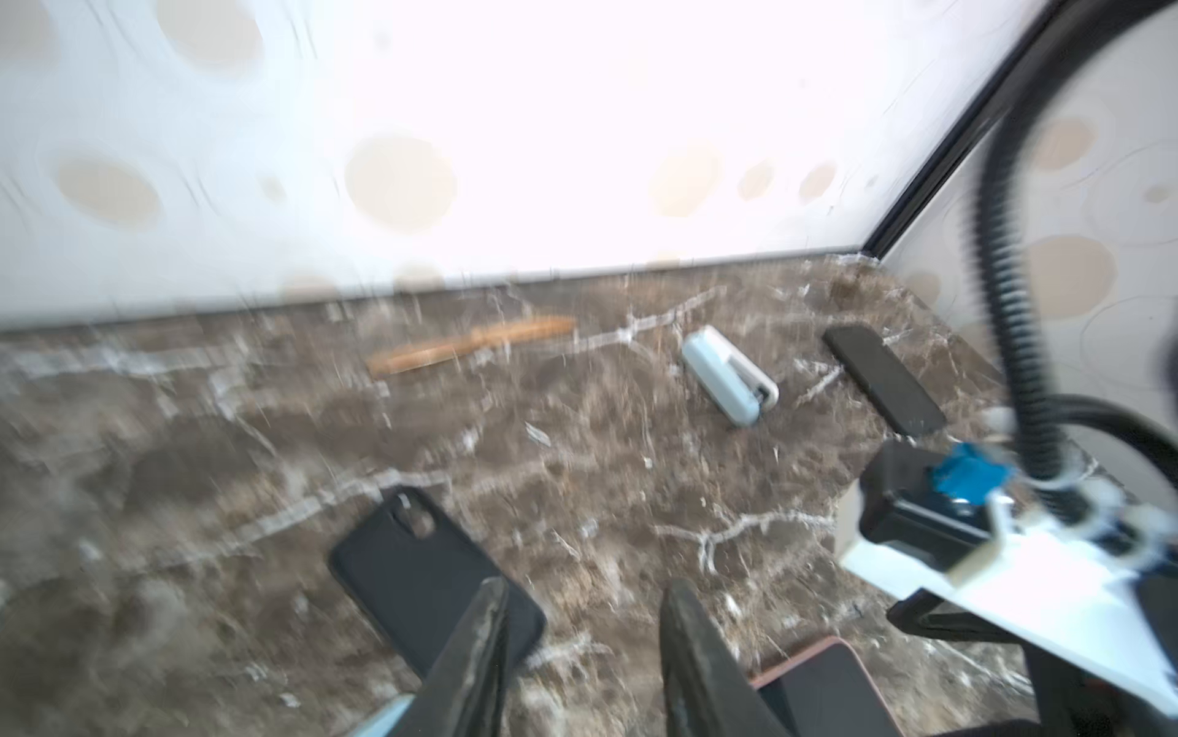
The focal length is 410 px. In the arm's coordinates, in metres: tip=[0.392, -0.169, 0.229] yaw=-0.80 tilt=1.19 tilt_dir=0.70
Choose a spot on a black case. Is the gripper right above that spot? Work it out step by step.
Black case: at (427, 575)
Where the gripper would land: (516, 704)
Offset right in the image ≈ -0.069 m
Offset up in the image ≈ 0.067 m
Image right, in the arm's axes = (cos(yaw), sin(yaw)) = (cos(-0.80), sin(-0.80)) = (0.697, -0.717)
Image up, in the arm's axes = (-sin(yaw), cos(yaw)) = (0.717, 0.697)
Move = offset right × image right + offset up × image up = -0.069 × (0.697, -0.717) + 0.067 × (0.717, 0.697) = (0.000, 0.096) m
Goal = tip + move = (0.392, -0.169) + (0.000, 0.096) = (0.392, -0.073) m
Length of the move = √(0.000² + 0.096²) = 0.096 m
Lined up (within 0.02 m)? 0.096 ≥ 0.02, so no
